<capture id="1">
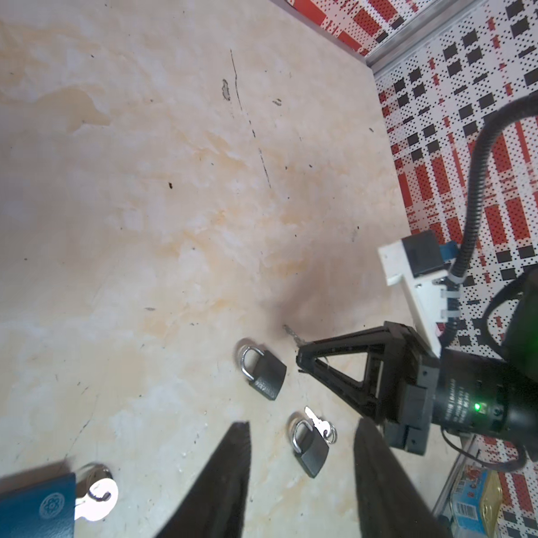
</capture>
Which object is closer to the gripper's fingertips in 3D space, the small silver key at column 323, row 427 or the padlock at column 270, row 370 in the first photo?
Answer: The padlock.
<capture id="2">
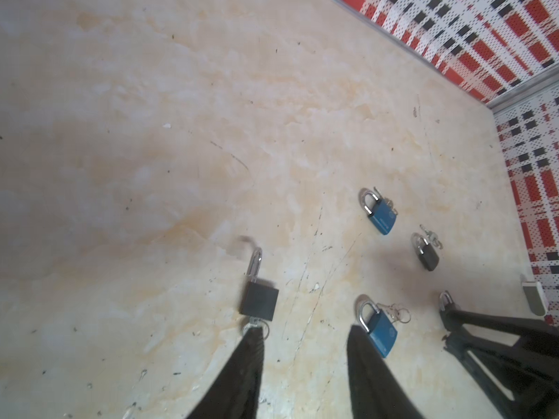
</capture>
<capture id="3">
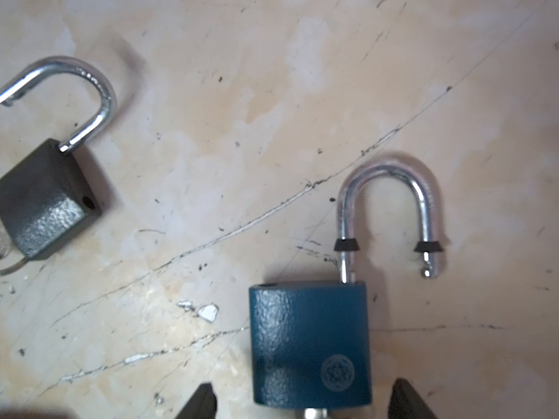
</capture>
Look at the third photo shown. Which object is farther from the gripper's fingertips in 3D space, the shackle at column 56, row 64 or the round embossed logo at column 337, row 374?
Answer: The shackle.
